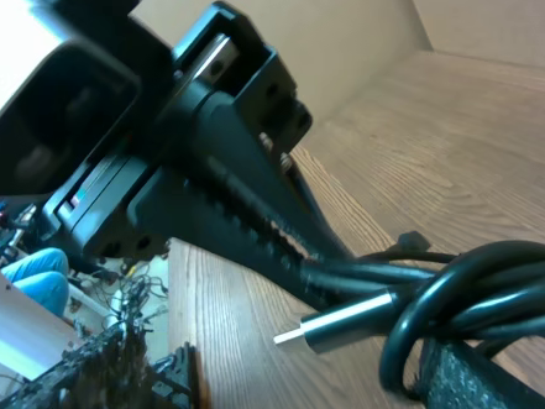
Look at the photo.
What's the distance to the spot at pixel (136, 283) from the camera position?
2.819 meters

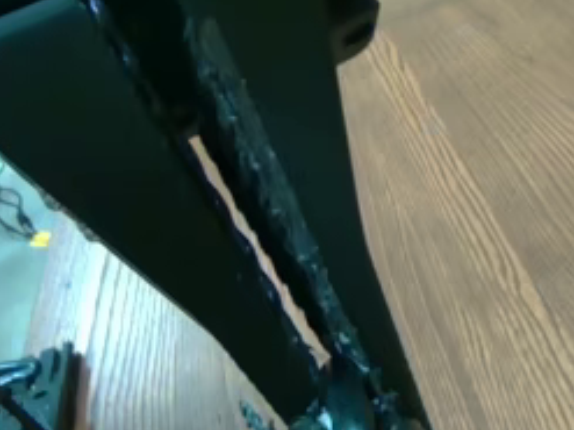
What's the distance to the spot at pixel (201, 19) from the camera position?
0.096 meters

